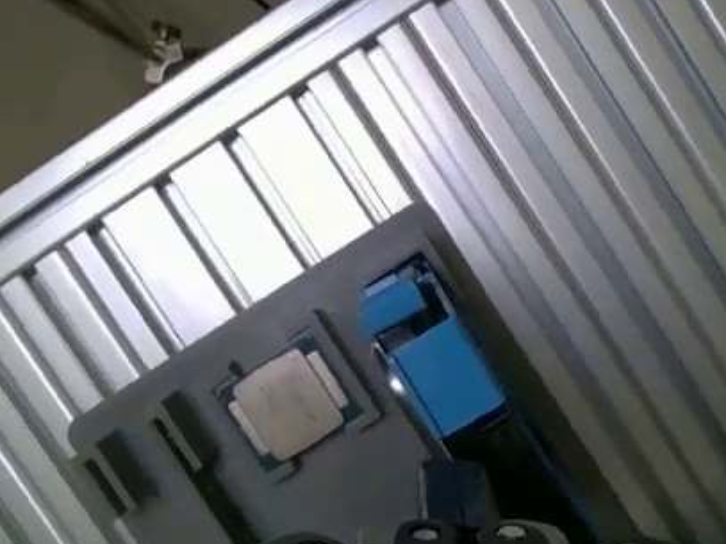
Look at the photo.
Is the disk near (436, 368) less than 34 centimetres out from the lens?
yes
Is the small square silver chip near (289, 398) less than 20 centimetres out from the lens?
no
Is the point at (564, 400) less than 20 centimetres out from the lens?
no
